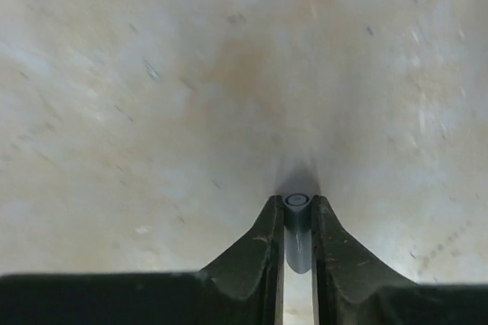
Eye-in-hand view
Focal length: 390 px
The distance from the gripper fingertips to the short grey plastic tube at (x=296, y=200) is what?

It measures 0.003 m.

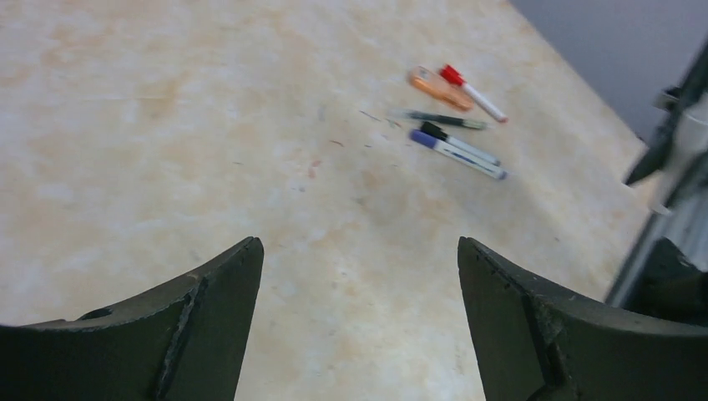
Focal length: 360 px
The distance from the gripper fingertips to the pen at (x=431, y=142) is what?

It measures 0.278 m.

